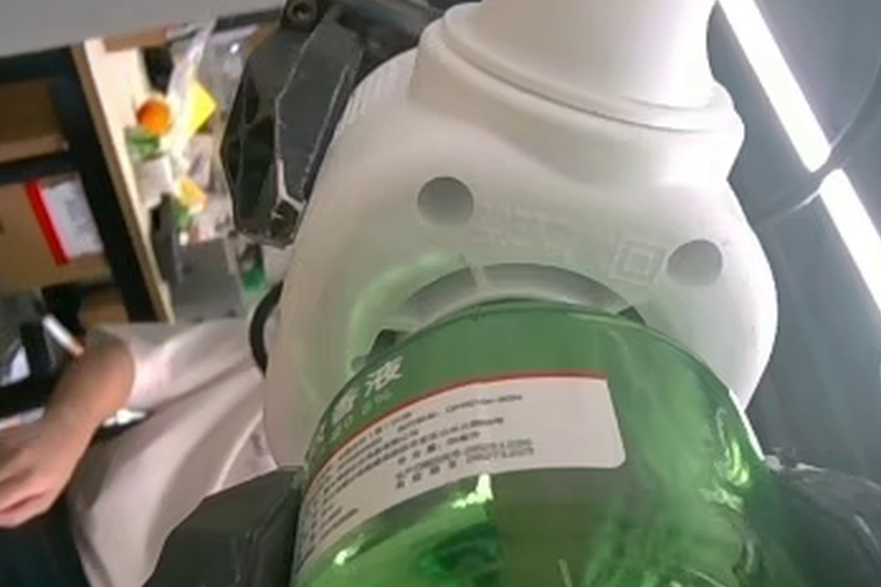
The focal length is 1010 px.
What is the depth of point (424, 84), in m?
0.10
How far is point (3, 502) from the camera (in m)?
0.89
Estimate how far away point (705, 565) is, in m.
0.07
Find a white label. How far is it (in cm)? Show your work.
Pixel: (543, 421)
Edges: (305, 501), (611, 402)
Span in pixels = √((611 − 305)² + (501 − 402)²) = 322 px
True span ≈ 2.7 cm
Depth = focal length × true span / span in pixels = 1010 × 2.7 / 322 = 8.5 cm
